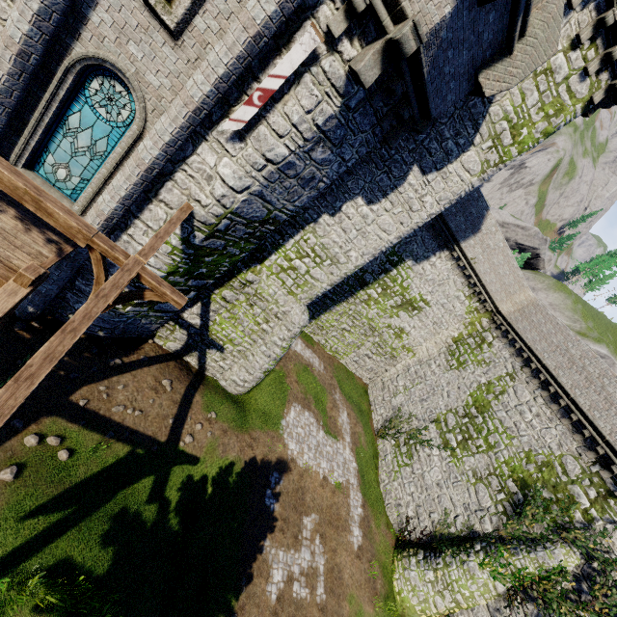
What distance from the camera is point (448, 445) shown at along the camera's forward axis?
21.8 meters

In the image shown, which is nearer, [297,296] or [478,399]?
[297,296]

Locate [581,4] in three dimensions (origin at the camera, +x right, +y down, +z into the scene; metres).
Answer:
(7.84, -8.72, 8.84)

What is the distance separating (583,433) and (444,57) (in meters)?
20.2

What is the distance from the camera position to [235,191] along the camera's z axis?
866 centimetres

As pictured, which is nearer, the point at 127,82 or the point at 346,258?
the point at 127,82

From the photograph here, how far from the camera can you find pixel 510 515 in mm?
17094

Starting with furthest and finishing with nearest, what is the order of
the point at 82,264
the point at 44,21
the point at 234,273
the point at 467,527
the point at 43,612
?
the point at 467,527 > the point at 234,273 > the point at 82,264 > the point at 43,612 > the point at 44,21

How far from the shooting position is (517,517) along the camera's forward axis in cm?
1683

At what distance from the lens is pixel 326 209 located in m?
12.3

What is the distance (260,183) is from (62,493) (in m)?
10.2

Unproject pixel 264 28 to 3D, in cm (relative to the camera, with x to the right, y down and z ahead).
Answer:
(-88, -562, 619)

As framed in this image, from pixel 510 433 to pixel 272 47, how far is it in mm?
23325

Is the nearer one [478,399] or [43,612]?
[43,612]

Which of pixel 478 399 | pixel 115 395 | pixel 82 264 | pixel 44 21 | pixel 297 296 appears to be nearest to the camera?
pixel 44 21

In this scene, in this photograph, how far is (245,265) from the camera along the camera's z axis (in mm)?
13359

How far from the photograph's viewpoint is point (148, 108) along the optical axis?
7375mm

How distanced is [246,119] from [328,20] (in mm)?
2596

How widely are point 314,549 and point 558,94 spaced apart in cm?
2112

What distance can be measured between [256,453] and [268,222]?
11.2m

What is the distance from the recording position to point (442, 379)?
25.3 metres

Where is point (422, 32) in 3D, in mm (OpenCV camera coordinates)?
(2271, -5491, 6133)

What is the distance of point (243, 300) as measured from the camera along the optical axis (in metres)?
14.2
